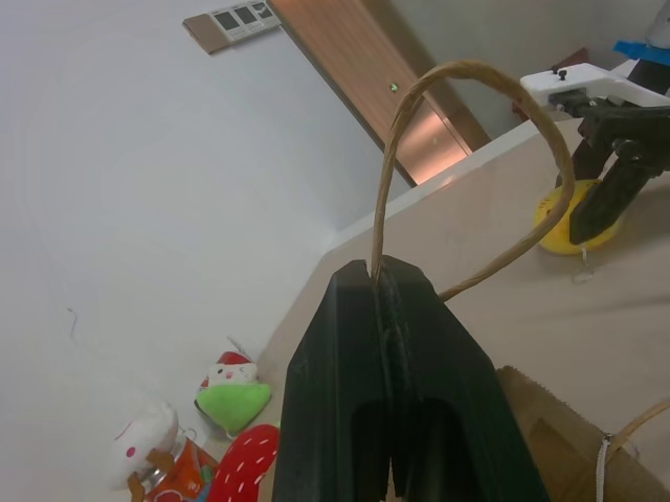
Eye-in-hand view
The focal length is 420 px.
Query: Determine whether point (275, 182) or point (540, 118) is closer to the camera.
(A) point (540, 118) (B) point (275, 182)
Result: A
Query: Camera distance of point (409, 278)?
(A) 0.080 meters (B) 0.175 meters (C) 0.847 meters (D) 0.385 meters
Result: A
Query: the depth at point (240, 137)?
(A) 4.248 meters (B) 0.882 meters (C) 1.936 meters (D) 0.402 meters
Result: B
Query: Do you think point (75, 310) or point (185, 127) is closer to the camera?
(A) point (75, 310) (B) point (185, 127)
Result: A
